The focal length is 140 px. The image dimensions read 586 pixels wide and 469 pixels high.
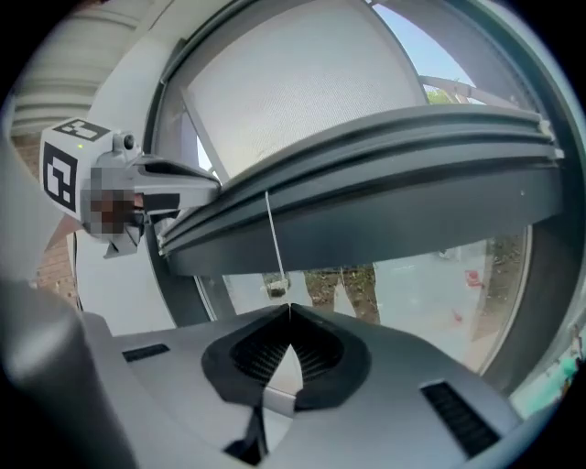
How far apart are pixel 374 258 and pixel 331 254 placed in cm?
4.1

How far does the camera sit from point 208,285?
0.422 meters

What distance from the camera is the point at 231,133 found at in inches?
17.80

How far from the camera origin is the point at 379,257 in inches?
4.51

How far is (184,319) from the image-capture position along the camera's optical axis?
13.12 inches

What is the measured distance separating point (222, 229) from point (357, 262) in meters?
0.169

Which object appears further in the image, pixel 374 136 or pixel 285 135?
pixel 285 135

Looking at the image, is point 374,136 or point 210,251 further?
point 210,251

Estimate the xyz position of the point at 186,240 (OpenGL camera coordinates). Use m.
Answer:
(-0.195, -0.009, -0.216)

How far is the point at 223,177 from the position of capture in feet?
1.785

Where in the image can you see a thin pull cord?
(276, 246)

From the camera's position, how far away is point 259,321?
79mm

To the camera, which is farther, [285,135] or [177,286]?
[285,135]

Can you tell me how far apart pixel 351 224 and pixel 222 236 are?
173 mm

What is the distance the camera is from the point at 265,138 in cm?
43.7

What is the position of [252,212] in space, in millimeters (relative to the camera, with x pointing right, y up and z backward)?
(-44, 25, -145)

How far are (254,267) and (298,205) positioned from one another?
0.332 ft

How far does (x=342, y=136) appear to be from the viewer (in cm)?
10.0
